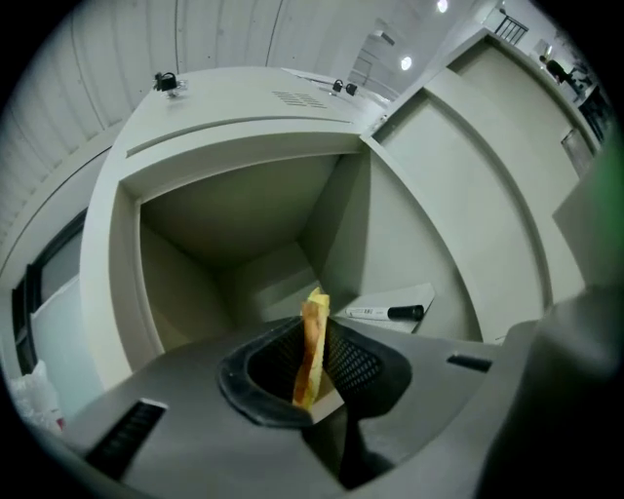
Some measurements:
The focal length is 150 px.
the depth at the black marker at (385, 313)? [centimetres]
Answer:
Maybe 14.9 centimetres.
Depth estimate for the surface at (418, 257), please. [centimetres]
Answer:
The depth is 17.3 centimetres.
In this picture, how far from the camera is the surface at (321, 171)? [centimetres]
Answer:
Close to 22.7 centimetres.
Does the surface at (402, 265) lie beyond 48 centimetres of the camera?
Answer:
no
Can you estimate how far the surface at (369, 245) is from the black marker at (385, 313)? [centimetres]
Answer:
~12.8 centimetres
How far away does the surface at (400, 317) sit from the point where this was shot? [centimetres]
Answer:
12.8 centimetres from the camera.
